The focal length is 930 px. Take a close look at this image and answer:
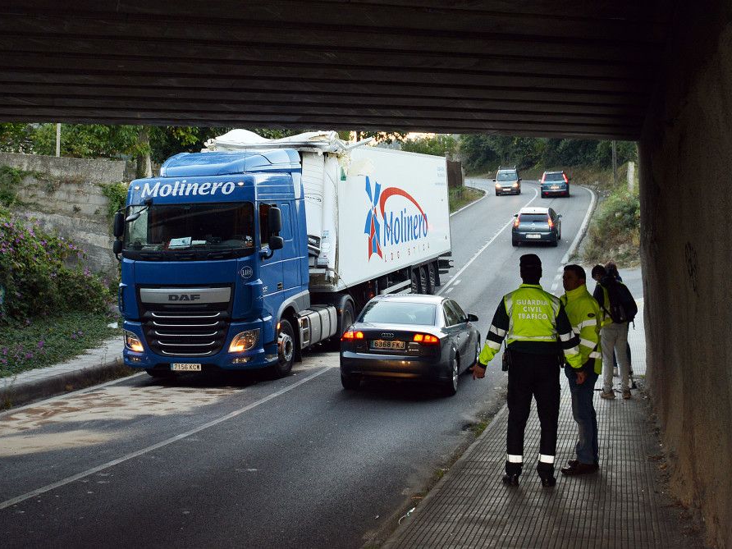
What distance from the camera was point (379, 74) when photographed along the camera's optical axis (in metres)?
9.53

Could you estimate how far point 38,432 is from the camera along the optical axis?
11116 mm

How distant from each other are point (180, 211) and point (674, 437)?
29.1 feet

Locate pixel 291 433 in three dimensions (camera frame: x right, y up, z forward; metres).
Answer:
(-0.89, -1.90, 11.09)

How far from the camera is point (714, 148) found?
5672 millimetres

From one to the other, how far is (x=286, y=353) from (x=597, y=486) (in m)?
8.29

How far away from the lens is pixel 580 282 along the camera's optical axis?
895cm

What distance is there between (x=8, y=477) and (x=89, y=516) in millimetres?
1804

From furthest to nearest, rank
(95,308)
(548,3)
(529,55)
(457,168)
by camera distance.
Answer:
(457,168)
(95,308)
(529,55)
(548,3)

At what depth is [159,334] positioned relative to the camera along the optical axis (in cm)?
1452

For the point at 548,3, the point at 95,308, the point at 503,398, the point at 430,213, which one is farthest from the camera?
the point at 430,213

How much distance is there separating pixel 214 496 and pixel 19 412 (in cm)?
567

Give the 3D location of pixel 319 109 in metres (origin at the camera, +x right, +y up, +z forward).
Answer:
(-0.59, 2.09, 11.78)

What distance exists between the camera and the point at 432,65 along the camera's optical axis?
9045mm

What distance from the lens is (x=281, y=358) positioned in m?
15.5

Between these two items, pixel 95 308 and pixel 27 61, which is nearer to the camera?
pixel 27 61

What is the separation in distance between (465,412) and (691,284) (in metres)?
6.16

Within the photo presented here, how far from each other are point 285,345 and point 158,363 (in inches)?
85.4

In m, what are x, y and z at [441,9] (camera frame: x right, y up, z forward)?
(0.57, 2.00, 7.09)

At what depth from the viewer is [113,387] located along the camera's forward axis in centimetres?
1500

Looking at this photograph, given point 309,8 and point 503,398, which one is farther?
point 503,398

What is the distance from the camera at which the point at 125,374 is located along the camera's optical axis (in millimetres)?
16474

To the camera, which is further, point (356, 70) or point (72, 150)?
point (72, 150)
